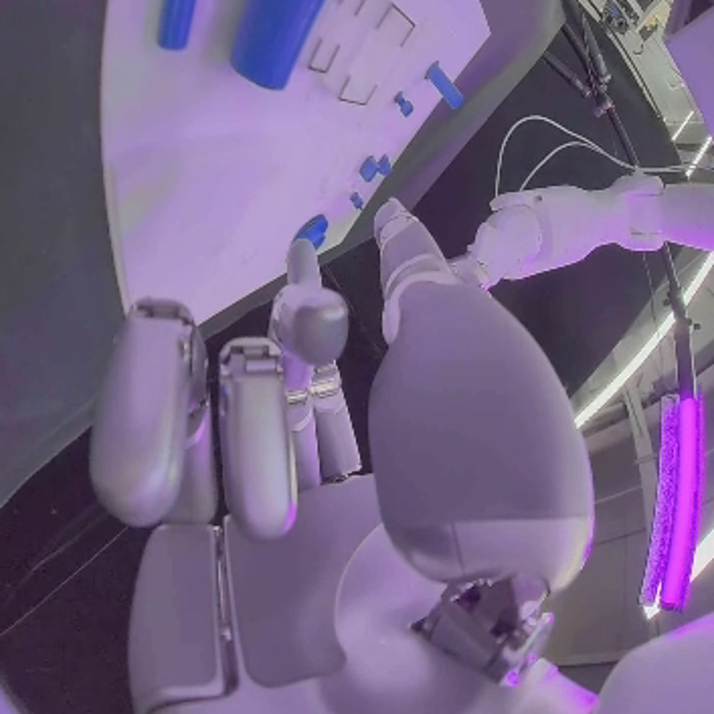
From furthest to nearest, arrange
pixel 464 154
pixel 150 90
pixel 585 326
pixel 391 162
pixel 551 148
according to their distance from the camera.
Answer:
pixel 585 326 → pixel 464 154 → pixel 551 148 → pixel 391 162 → pixel 150 90

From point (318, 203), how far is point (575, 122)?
2.348ft

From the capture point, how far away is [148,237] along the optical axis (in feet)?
0.492

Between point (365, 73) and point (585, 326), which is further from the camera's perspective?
point (585, 326)

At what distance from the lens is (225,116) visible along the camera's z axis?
0.125 m

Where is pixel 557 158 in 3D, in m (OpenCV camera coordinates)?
(0.555, -0.423, 0.542)

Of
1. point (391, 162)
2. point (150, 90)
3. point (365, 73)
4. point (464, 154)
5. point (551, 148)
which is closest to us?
point (150, 90)

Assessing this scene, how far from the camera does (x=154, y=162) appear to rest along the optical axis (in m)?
0.112

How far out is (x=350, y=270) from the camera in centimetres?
116.6

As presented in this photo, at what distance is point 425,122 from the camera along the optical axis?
33.5cm

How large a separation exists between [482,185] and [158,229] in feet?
2.734

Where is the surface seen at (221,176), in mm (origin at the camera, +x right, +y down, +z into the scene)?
(-99, -101, 164)

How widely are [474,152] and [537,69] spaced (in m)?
0.273

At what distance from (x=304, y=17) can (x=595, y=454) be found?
3.466 metres

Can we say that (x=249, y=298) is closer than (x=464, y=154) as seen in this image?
Yes

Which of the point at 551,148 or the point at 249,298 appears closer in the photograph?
the point at 249,298

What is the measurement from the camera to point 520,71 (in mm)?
408

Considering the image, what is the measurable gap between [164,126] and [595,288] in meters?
1.412

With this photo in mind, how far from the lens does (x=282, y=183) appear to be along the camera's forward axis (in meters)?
0.227

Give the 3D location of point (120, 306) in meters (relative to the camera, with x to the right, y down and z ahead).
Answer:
(-0.191, -0.027, 0.170)

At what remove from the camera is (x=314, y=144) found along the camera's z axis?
0.695 feet

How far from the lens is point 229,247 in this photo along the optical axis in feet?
0.800

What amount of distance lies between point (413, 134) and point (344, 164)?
14.3cm
